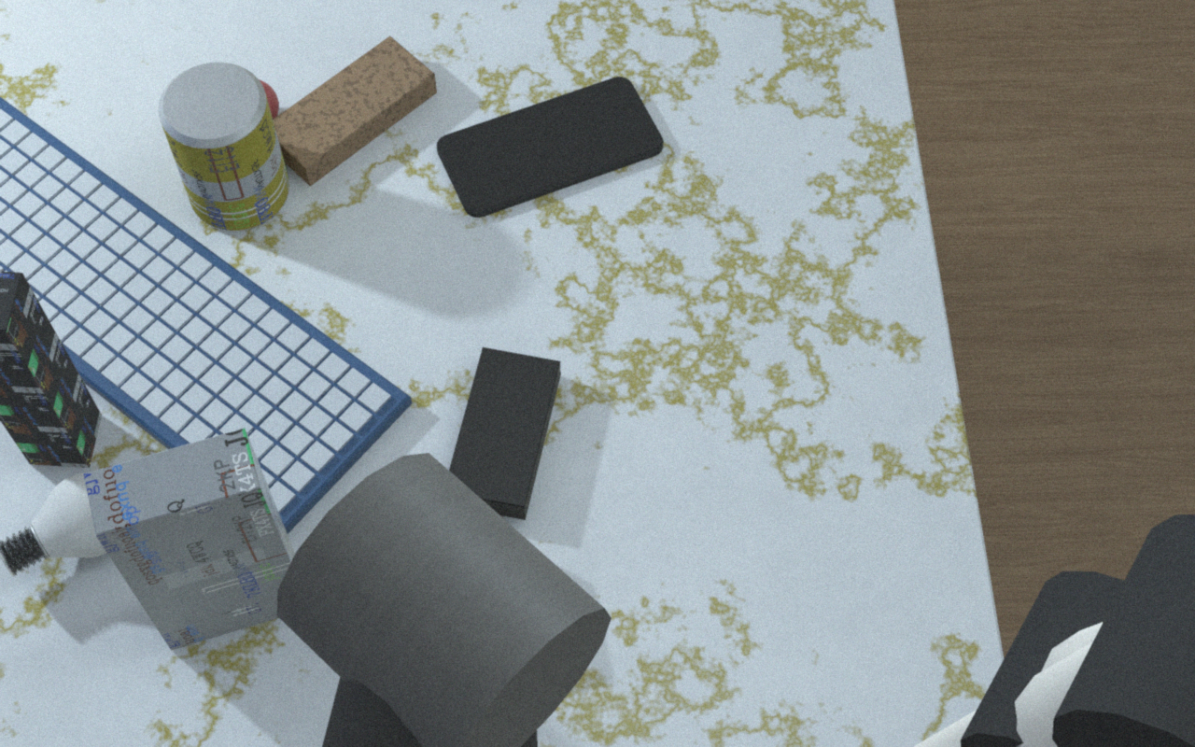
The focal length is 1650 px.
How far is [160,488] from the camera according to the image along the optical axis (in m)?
0.910

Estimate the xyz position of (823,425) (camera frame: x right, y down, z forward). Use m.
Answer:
(0.157, 0.036, 1.143)

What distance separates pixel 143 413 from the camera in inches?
44.40

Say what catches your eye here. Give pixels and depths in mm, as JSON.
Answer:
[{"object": "keyboard", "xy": [181, 325], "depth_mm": 1159}]

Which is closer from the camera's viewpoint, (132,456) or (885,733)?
(885,733)

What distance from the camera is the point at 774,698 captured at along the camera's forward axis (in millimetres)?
1049

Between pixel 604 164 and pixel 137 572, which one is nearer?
pixel 137 572

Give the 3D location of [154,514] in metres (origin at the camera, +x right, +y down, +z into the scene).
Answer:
(-0.242, 0.077, 0.902)

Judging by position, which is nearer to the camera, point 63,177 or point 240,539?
point 240,539

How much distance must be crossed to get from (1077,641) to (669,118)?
814 mm

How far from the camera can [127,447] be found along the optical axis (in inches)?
44.52

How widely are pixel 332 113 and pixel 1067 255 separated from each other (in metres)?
1.044

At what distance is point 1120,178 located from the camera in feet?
6.597

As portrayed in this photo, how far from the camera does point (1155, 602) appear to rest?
1.456 ft

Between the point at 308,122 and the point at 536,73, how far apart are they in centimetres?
18.3

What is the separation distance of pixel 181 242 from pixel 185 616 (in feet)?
0.985

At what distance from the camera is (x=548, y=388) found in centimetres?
113.0

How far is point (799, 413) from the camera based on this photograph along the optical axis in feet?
3.764
